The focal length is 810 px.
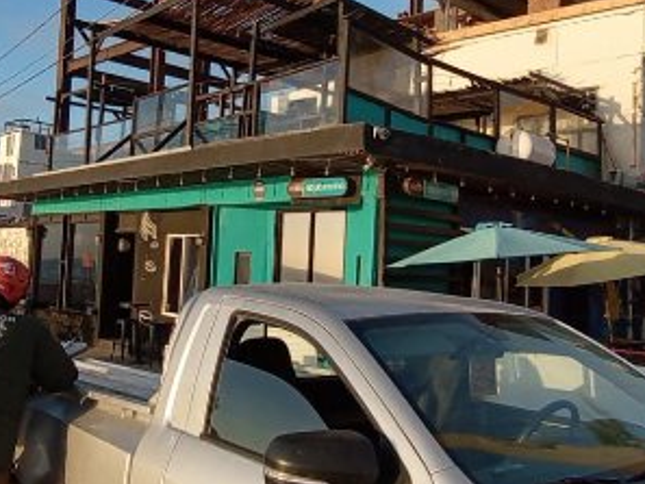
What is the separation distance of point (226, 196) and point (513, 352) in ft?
33.1

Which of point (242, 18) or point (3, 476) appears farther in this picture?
point (242, 18)

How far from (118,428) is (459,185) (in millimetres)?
8835

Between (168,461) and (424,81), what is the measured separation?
13390mm

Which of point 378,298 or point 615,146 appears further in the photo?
point 615,146

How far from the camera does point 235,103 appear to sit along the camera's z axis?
48.6ft

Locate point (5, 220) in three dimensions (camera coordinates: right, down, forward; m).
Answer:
(-13.12, -0.92, 32.49)

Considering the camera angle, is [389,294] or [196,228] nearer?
[389,294]

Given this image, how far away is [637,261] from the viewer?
32.7ft

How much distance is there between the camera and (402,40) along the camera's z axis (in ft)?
54.1

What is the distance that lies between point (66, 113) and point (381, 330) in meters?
20.3

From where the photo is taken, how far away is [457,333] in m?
2.95

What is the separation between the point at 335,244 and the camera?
11228 millimetres

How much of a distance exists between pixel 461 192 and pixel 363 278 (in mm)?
2279

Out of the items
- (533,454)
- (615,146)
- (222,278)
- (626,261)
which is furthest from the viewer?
(615,146)

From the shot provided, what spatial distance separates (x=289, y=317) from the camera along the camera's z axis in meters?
2.83

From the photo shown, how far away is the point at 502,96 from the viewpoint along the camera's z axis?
15767mm

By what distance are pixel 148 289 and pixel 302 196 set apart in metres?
4.84

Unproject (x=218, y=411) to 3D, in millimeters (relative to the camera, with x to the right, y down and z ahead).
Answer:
(-386, 612, 2948)

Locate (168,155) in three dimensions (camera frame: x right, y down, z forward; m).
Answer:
(-2.55, -1.43, 13.05)

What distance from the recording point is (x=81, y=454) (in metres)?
3.39

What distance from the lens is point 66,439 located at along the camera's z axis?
3.54m

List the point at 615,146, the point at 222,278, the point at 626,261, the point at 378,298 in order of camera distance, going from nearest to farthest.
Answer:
the point at 378,298 → the point at 626,261 → the point at 222,278 → the point at 615,146
